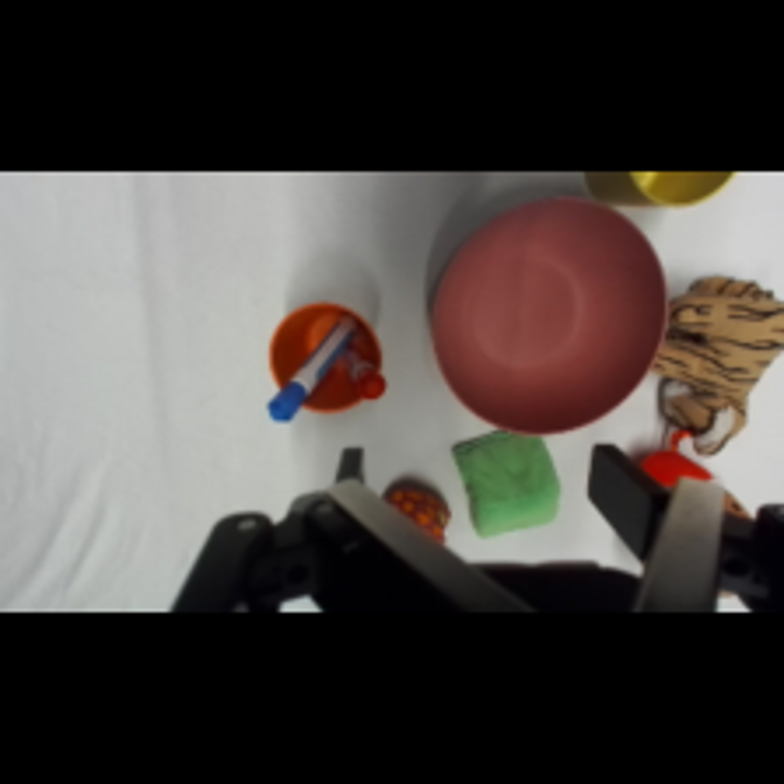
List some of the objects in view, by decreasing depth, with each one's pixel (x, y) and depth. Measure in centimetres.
- red toy: [666, 467], 38.1 cm
- green block: [512, 484], 37.9 cm
- pink bowl: [547, 316], 37.1 cm
- orange cup: [302, 330], 34.7 cm
- tiger striped cloth: [719, 341], 32.0 cm
- blue marker: [288, 400], 28.5 cm
- red marker: [365, 376], 26.9 cm

